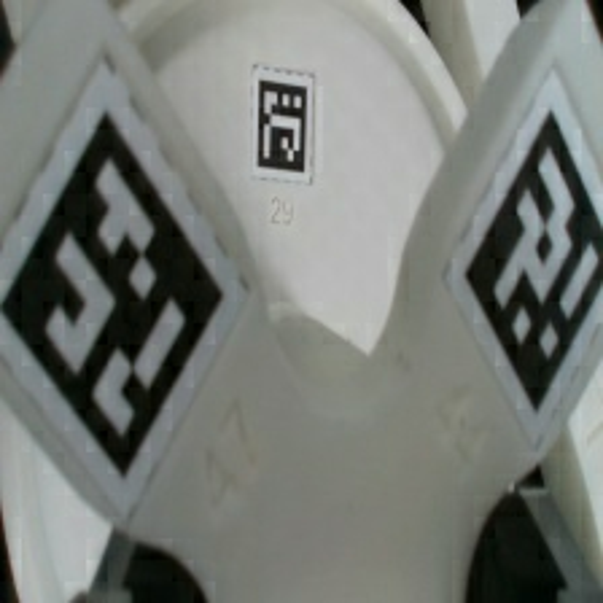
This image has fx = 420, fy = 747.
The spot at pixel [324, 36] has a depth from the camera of 7 in.
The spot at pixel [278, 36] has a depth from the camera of 7 in.
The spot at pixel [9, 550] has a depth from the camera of 6 in.
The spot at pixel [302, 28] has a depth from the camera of 7 in.
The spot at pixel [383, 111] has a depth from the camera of 7 in.
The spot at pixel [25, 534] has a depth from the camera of 6 in.
